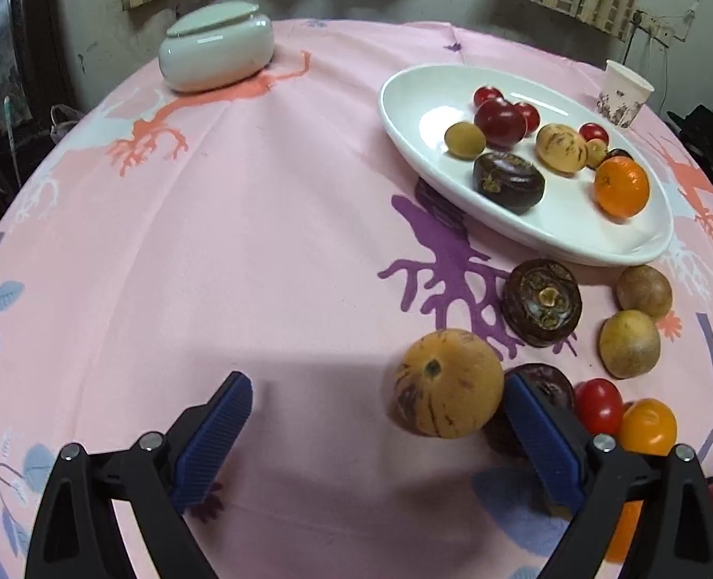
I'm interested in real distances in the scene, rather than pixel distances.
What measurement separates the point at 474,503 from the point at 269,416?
92 mm

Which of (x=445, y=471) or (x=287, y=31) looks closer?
(x=445, y=471)

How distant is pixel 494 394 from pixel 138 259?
0.19 meters

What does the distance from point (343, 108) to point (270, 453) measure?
0.26 m

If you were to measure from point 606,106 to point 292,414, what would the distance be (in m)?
0.47

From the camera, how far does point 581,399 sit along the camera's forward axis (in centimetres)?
11.4

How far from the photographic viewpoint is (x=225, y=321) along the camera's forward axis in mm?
145

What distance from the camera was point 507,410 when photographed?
106 millimetres

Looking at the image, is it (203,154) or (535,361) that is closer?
(535,361)

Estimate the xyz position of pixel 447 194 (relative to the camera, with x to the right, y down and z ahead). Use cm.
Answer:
(4.9, -5.1, 16.6)

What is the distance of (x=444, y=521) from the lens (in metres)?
0.10

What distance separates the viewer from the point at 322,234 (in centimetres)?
17.3

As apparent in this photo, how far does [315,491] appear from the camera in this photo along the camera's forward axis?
110mm

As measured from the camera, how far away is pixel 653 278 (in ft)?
0.43

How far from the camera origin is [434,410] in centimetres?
10.3

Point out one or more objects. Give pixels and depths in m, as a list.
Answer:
- dark purple fruit [550,384]: 0.117 m
- striped yellow-brown melon-like fruit [448,384]: 0.103 m

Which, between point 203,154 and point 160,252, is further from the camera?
point 203,154

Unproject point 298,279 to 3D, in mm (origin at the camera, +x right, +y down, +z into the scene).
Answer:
(-28, -5, 158)
